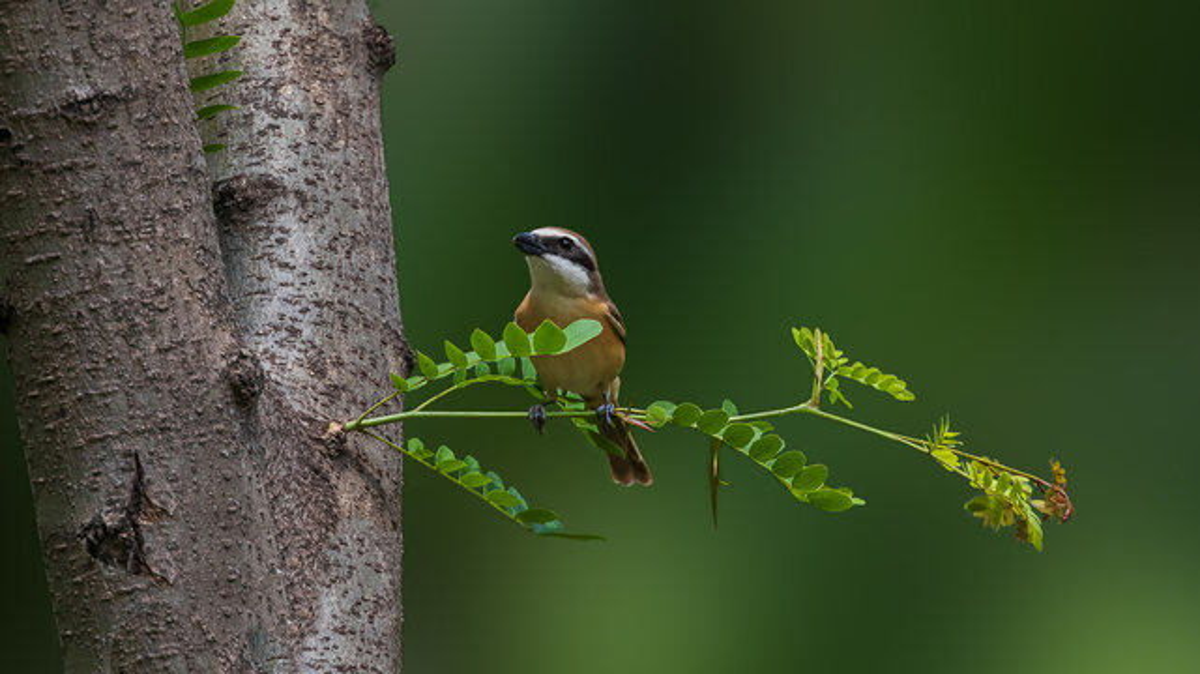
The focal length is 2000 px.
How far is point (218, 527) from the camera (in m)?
1.001
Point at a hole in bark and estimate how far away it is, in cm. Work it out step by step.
Position in the image: (124, 528)
Endpoints: (111, 566), (141, 459)
Span in the image = √((141 − 111)² + (566 − 459)²) = 111 px
Physical span ≈ 5.4 cm
Distance from the camera = focal length × physical span ÷ span in the image = 2000 × 5.4 ÷ 111 = 97.3 cm
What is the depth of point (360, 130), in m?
1.257
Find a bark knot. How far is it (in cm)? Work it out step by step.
Position in the image: (246, 197)
Endpoints: (214, 208), (281, 182)
Span in the image = √((281 − 214)² + (208 − 182)²) = 72 px
Physical span ≈ 4.4 cm
Distance from the camera = focal length × physical span ÷ span in the image = 2000 × 4.4 ÷ 72 = 122.2 cm
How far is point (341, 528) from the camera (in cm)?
114.4
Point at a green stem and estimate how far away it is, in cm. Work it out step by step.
Position in the image: (639, 416)
Endpoints: (347, 422), (1043, 483)
Span in the image = √((1043 − 347)² + (483 − 422)²) = 699 px
Physical span ≈ 44.2 cm
Distance from the camera = focal length × physical span ÷ span in the image = 2000 × 44.2 ÷ 699 = 126.5 cm
